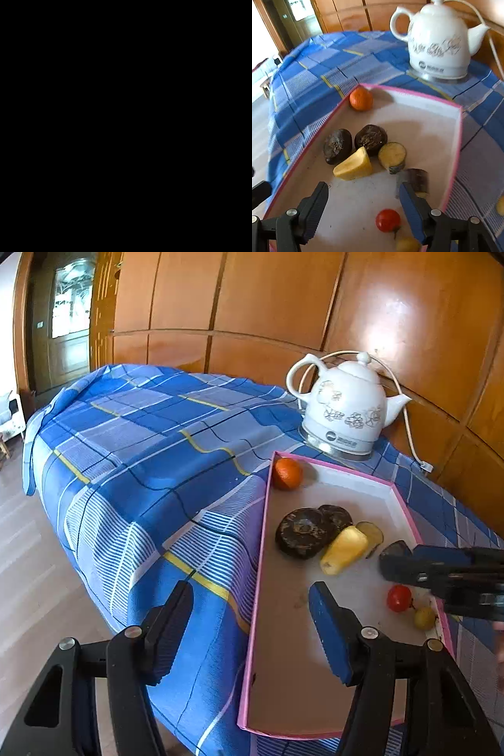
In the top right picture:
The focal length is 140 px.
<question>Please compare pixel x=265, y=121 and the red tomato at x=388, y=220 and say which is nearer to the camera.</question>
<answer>red tomato at x=388, y=220</answer>
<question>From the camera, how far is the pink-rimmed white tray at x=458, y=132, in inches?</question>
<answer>6.6</answer>
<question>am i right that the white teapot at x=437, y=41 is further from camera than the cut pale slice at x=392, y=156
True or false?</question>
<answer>True</answer>
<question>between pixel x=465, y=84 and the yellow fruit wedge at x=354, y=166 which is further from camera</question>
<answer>pixel x=465, y=84</answer>
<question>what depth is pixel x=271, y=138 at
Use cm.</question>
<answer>25.5</answer>
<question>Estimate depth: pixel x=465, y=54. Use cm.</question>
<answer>22.3</answer>
